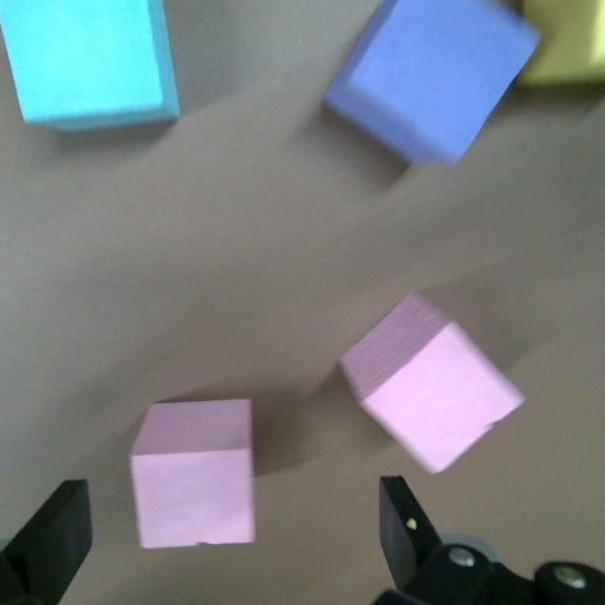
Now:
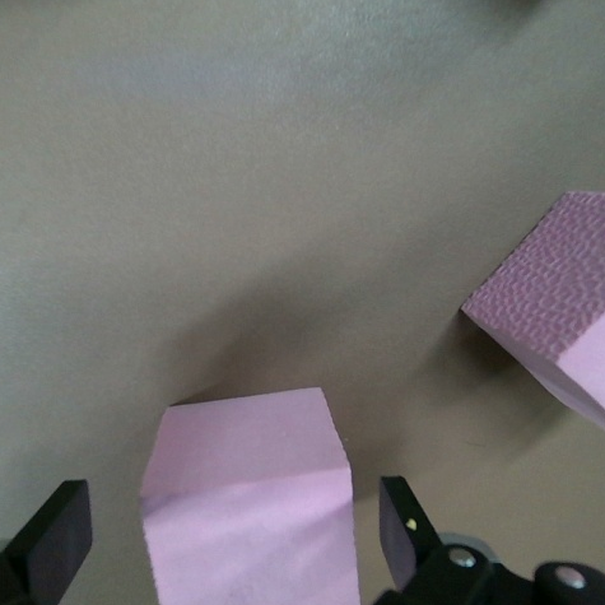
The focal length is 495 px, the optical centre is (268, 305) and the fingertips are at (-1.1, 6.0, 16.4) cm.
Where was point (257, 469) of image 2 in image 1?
[200, 447]
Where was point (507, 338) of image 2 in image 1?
[354, 382]
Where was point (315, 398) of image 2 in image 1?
[242, 405]
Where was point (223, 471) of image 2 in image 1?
[181, 447]
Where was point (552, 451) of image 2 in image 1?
[398, 451]
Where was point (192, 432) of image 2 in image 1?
[166, 421]
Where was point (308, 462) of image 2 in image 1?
[228, 444]
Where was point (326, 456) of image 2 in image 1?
[239, 441]
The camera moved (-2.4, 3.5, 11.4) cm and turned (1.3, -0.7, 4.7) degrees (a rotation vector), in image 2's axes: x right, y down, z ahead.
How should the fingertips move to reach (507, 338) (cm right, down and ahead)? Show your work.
In image 1: (354, 382)
Lens distortion: small
Without the rotation = (354, 382) rotated by (-1.3, 0.7, -4.7) degrees = (367, 386)
Shift in x = 367 − 507 = -140 px
Pixels from centre = 367 − 268 = 99 px
Depth = (focal length × move right − pixels from centre × move ahead) ÷ shift = (495 × (-2.4) − 99 × 11.4) ÷ (-140) = (-1188 − 1128.6) ÷ (-140) = -2316.6 ÷ (-140) = 16.5 cm
Right of the camera = (x − centre x) × depth ÷ focal length = (507 − 268) × 16.5 ÷ 495 = 8.0 cm
Down from the camera = (y − centre y) × depth ÷ focal length = (338 − 305) × 16.5 ÷ 495 = 1.1 cm
Offset = (right, down, depth) − fingertips = (8.0, 1.1, 16.5) − (-1.1, 6.0, 16.4) = (9.1, -4.9, 0.1) cm
Is that point where the fingertips would close? no
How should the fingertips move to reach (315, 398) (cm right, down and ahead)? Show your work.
In image 1: (242, 405)
Lens distortion: small
Without the rotation = (242, 405) rotated by (-1.3, 0.7, -4.7) degrees = (257, 418)
Shift in x = 257 − 315 = -58 px
Pixels from centre = 257 − 268 = -11 px
Depth = (focal length × move right − pixels from centre × move ahead) ÷ shift = (495 × (-2.4) − (-11) × 11.4) ÷ (-58) = (-1188 − (-125.4)) ÷ (-58) = -1062.6 ÷ (-58) = 18.3 cm
Right of the camera = (x − centre x) × depth ÷ focal length = (315 − 268) × 18.3 ÷ 495 = 1.7 cm
Down from the camera = (y − centre y) × depth ÷ focal length = (398 − 305) × 18.3 ÷ 495 = 3.4 cm
Offset = (right, down, depth) − fingertips = (1.7, 3.4, 18.3) − (-1.1, 6.0, 16.4) = (2.8, -2.6, 1.9) cm
Is that point where the fingertips would close? no
